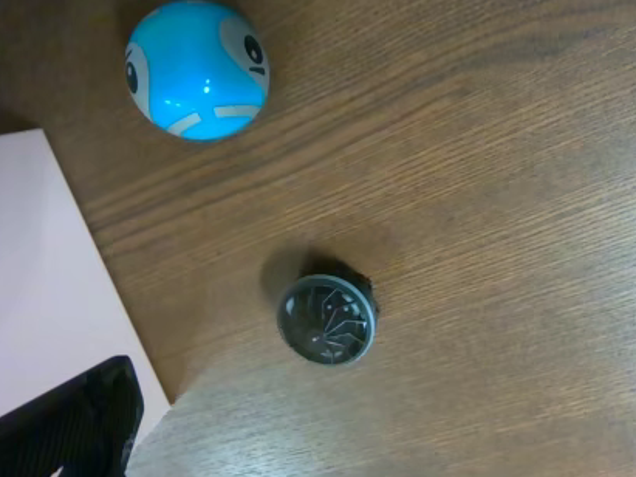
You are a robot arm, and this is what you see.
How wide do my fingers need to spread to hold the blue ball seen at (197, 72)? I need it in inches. 2.3
